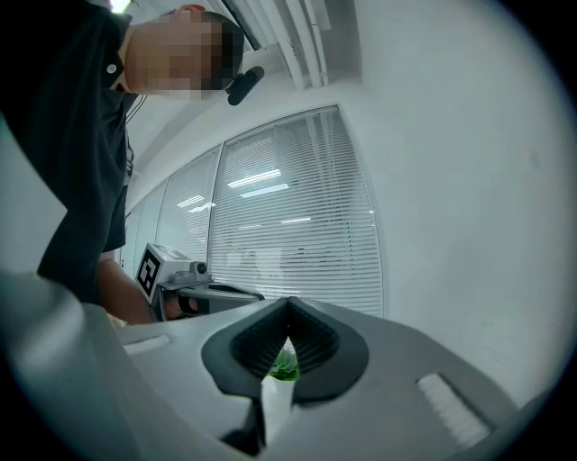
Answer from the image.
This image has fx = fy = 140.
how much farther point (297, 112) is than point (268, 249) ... 161 millimetres
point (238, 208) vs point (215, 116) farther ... Point (215, 116)
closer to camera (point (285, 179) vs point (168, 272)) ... Point (168, 272)
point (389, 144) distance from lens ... 637 millimetres
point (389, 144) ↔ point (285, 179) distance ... 703 millimetres
